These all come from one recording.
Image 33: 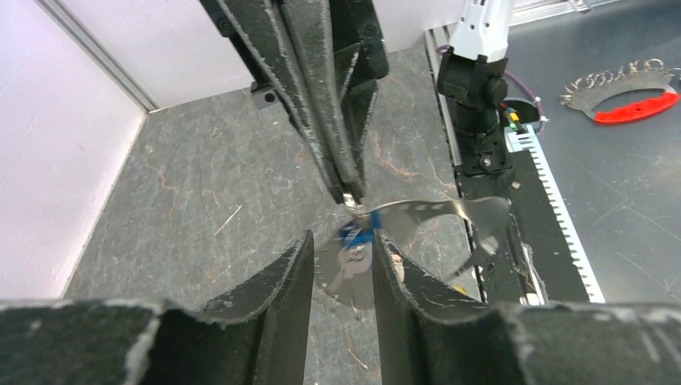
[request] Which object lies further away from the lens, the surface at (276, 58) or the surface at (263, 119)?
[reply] surface at (263, 119)
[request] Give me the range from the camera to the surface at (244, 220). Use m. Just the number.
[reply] 0.599
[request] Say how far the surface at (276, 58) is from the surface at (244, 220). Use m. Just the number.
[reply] 0.500
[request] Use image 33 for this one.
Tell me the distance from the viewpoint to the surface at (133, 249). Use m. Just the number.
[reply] 0.634
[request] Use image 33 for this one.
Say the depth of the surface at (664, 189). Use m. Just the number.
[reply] 0.439
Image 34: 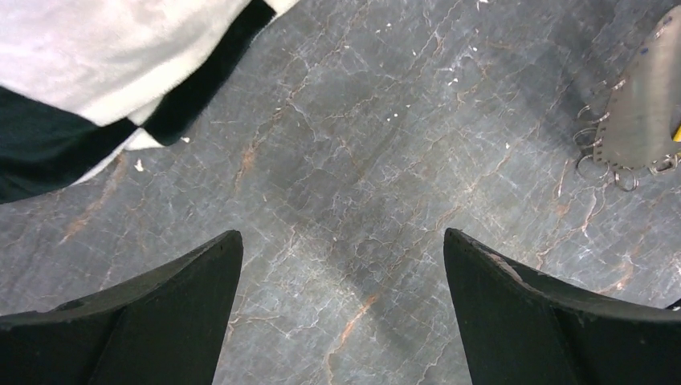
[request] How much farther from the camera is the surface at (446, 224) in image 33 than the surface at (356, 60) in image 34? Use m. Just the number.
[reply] 0.197
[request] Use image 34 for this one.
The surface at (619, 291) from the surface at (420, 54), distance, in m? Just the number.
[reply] 0.285
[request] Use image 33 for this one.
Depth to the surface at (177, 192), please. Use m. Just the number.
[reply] 0.689
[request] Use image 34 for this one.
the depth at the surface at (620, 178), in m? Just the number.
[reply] 0.311
